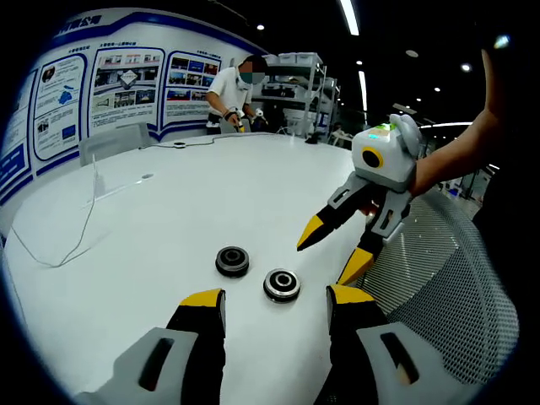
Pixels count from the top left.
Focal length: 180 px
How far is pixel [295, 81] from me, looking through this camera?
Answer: Roughly 310.3 cm
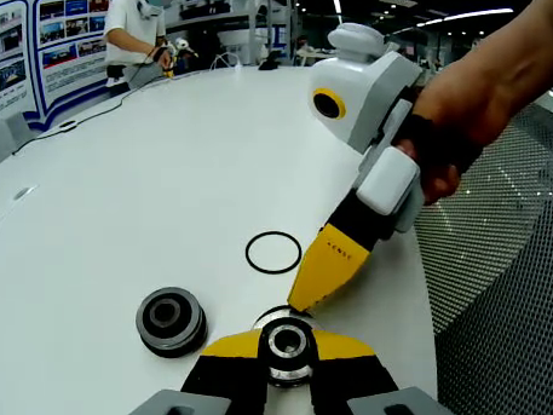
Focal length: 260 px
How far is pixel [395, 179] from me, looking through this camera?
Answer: Roughly 11.5 cm
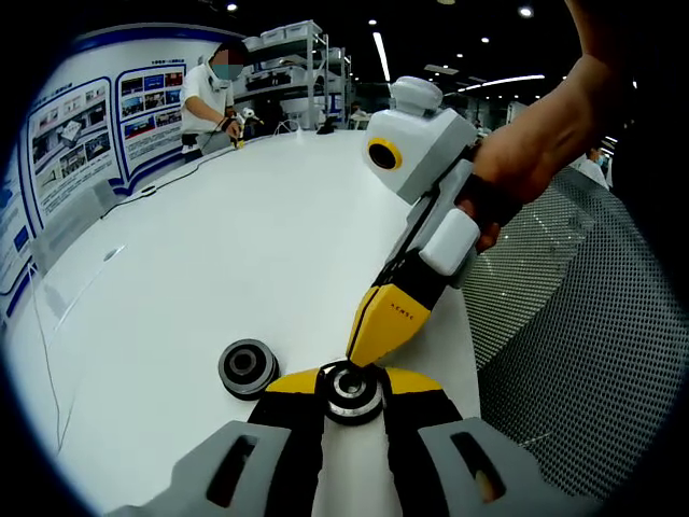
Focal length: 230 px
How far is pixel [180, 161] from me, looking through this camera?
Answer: Roughly 180.5 cm
